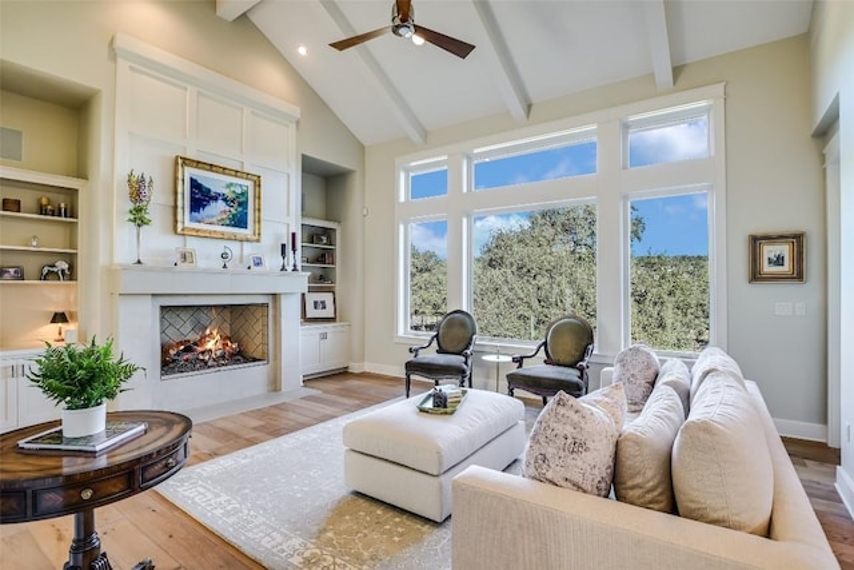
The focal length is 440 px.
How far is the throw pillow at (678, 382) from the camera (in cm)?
245.6
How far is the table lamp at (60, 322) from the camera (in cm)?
427.7
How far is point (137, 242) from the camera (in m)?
4.238
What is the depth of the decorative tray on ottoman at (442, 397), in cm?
291.2
